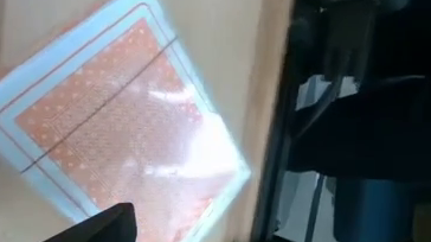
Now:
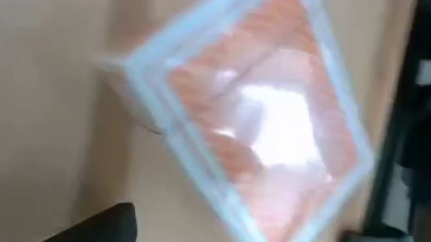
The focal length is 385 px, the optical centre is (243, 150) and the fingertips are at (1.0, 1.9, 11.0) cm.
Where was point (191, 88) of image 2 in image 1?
[42, 127]
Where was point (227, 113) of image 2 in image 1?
[85, 146]
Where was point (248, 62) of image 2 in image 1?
[102, 98]
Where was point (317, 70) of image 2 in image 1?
[180, 100]
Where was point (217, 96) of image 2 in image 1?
[71, 132]
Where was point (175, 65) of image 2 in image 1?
[24, 108]
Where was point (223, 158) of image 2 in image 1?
[87, 186]
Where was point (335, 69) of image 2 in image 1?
[200, 98]
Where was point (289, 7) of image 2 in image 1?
[143, 45]
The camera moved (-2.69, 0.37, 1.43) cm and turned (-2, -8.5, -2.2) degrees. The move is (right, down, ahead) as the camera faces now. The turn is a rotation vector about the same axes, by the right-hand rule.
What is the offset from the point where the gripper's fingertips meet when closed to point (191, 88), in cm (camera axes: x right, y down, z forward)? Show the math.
In image 1: (42, 127)
Lens distortion: small
With the camera's turn undone = (42, 127) rotated by (2, 8.5, 2.2) degrees = (111, 109)
Disparity in x = 111 − 191 = -80 px
Pixels from centre = 111 − 243 = -132 px
Depth = (focal length × move right − pixels from centre × move ahead) ÷ disparity = (385 × (-2.69) − (-132) × 1.43) ÷ (-80) = (-1035.65 − (-188.76)) ÷ (-80) = -846.89 ÷ (-80) = 10.6 cm
Right of the camera = (x − centre x) × depth ÷ focal length = (191 − 243) × 10.6 ÷ 385 = -1.4 cm
Down from the camera = (y − centre y) × depth ÷ focal length = (88 − 150) × 10.6 ÷ 385 = -1.7 cm
Offset = (right, down, depth) − fingertips = (-1.4, -1.7, 10.6) − (1.0, 1.9, 11.0) = (-2.4, -3.6, -0.4) cm
Between the fingers? no
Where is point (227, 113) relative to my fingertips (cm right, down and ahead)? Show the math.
In image 1: (85, 146)
Lens distortion: small
With the camera's turn undone = (85, 146) rotated by (2, 8.5, 2.2) degrees = (149, 128)
Disparity in x = 149 − 227 = -78 px
Pixels from centre = 149 − 243 = -94 px
Depth = (focal length × move right − pixels from centre × move ahead) ÷ disparity = (385 × (-2.69) − (-94) × 1.43) ÷ (-78) = (-1035.65 − (-134.42)) ÷ (-78) = -901.23 ÷ (-78) = 11.6 cm
Right of the camera = (x − centre x) × depth ÷ focal length = (227 − 243) × 11.6 ÷ 385 = -0.5 cm
Down from the camera = (y − centre y) × depth ÷ focal length = (113 − 150) × 11.6 ÷ 385 = -1.1 cm
Offset = (right, down, depth) − fingertips = (-0.5, -1.1, 11.6) − (1.0, 1.9, 11.0) = (-1.5, -3.0, 0.6) cm
Between the fingers? no
